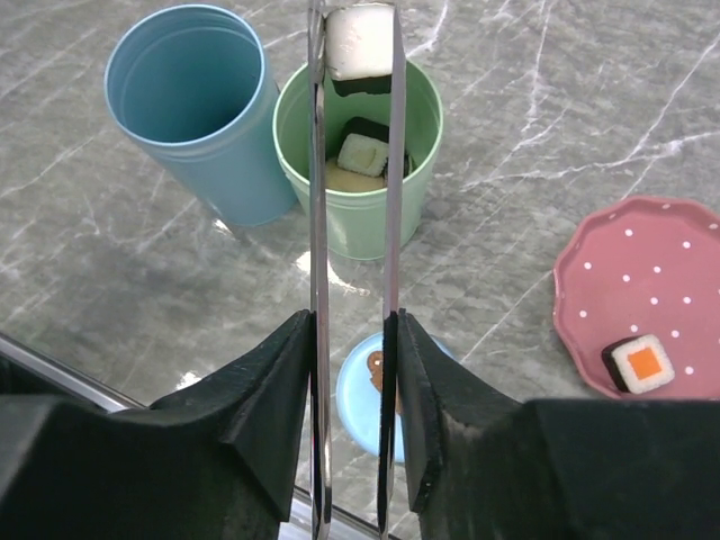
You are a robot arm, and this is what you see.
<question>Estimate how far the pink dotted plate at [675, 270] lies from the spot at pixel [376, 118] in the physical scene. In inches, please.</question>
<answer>11.7</answer>
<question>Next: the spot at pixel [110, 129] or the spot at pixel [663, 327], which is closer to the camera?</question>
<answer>spot at pixel [663, 327]</answer>
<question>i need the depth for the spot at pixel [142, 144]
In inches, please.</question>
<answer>10.9</answer>
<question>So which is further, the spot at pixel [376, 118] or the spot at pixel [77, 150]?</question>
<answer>spot at pixel [77, 150]</answer>
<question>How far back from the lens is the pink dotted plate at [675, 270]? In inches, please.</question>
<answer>15.5</answer>
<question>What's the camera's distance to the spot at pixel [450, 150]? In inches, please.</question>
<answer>17.1</answer>
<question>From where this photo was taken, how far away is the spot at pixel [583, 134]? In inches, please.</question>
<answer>17.1</answer>
